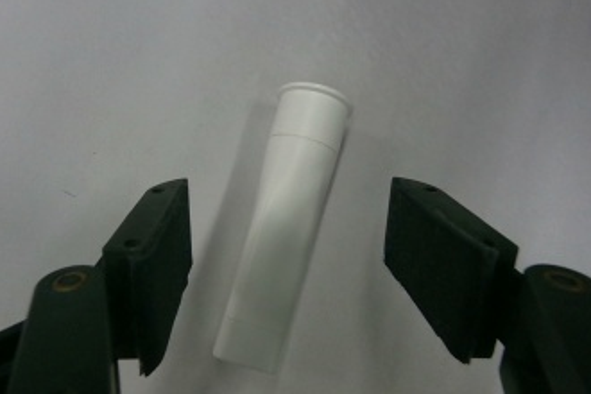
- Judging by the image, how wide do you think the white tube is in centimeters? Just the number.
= 2.1
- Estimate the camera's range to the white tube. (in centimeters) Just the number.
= 11.8
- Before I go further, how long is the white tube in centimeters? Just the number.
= 8.8
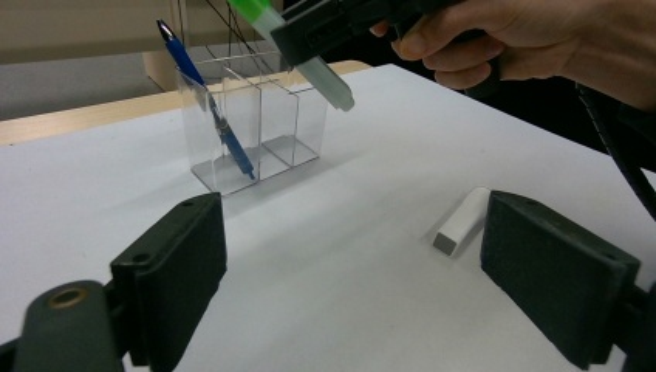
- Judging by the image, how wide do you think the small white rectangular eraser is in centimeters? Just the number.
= 2.0
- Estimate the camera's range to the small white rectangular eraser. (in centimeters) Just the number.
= 28.8
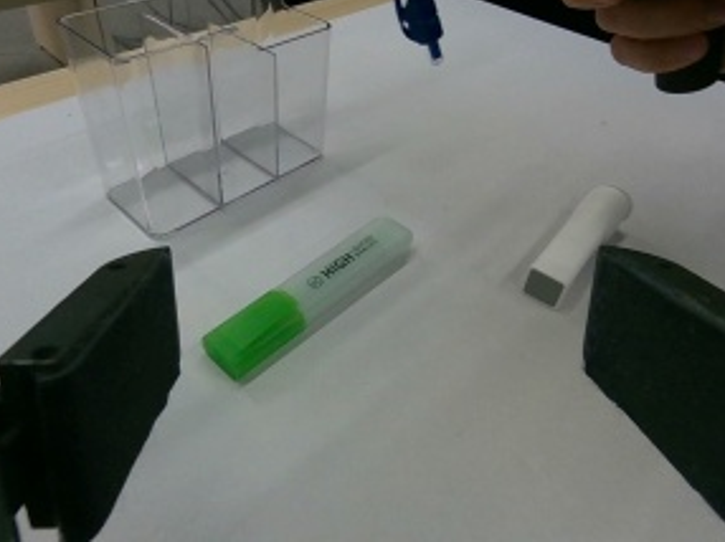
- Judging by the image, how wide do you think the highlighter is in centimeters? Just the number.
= 2.7
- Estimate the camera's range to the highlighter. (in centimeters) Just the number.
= 25.1
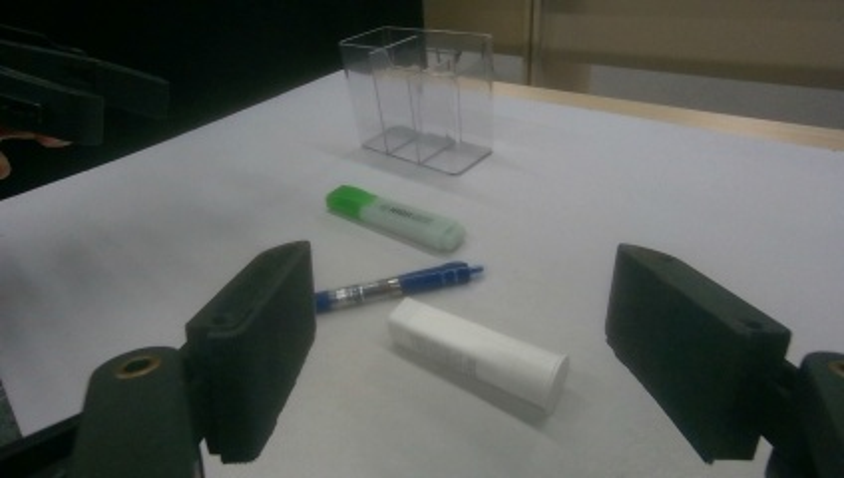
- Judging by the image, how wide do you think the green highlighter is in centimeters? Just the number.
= 2.4
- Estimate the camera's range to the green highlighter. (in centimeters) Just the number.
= 31.0
